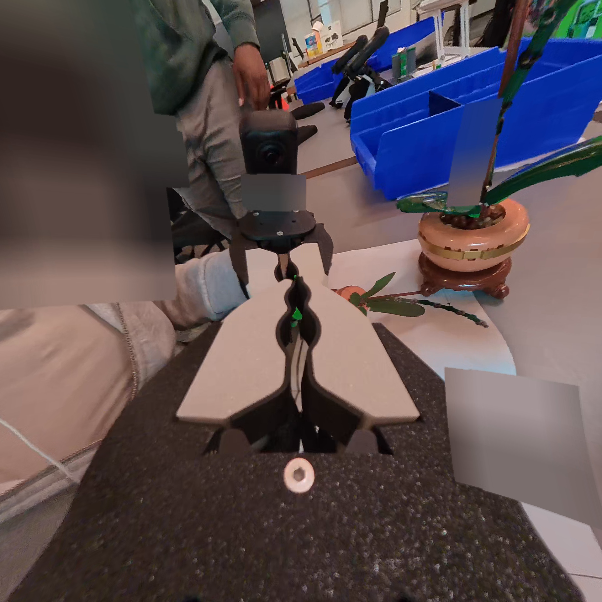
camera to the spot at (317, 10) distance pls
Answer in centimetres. 455.7 centimetres.
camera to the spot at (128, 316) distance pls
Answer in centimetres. 26.1 centimetres.
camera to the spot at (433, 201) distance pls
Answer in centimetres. 19.7 centimetres.
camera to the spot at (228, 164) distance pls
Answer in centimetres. 89.1 centimetres.
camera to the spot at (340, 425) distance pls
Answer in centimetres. 6.9 centimetres.
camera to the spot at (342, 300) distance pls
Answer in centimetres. 10.8 centimetres.
